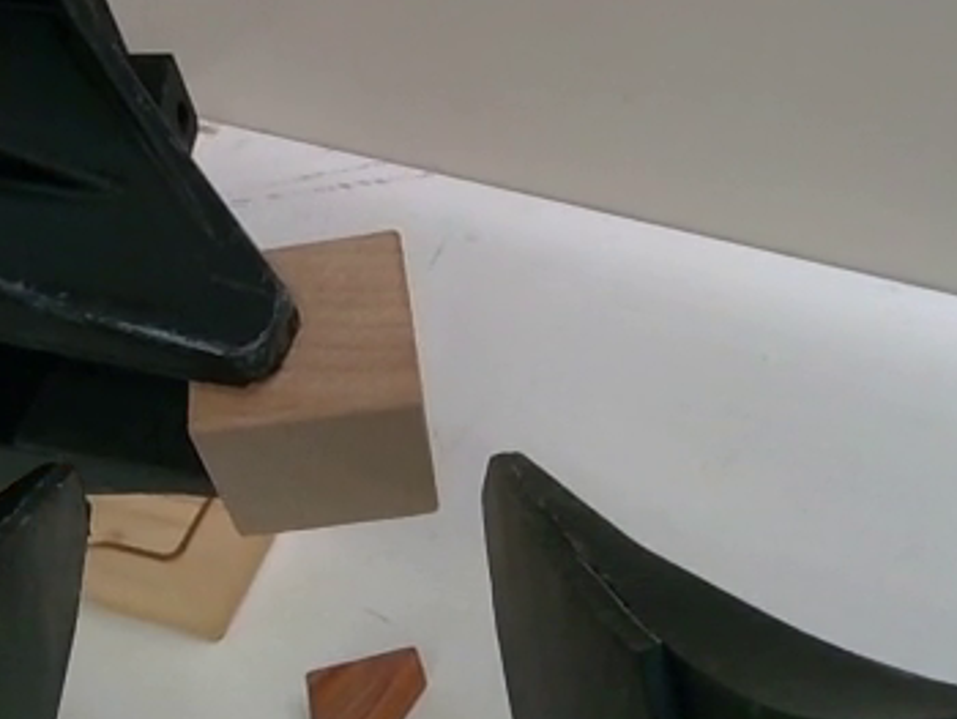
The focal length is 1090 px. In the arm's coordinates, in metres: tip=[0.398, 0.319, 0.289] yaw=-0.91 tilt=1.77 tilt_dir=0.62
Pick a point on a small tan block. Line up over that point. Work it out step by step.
Small tan block: pixel (321, 444)
Spot straight below the gripper: (284, 481)
Error right in the picture ≈ 0.007 m
Error up in the picture ≈ -0.004 m
Picture right, in the arm's axes = (cos(yaw), sin(yaw)) = (cos(-0.91), sin(-0.91)) = (0.614, -0.790)
Picture up, in the arm's axes = (-sin(yaw), cos(yaw)) = (0.790, 0.614)
Move = error right × picture right + error up × picture up = 0.007 × (0.614, -0.790) + (-0.004) × (0.790, 0.614) = (0.001, -0.008) m
New position = tip + move = (0.398, 0.319) + (0.001, -0.008) = (0.399, 0.311) m
Length of the move = √(0.001² + (-0.008)²) = 0.008 m
Lined up to begin with (within 0.02 m)? 0.008 < 0.02, so yes
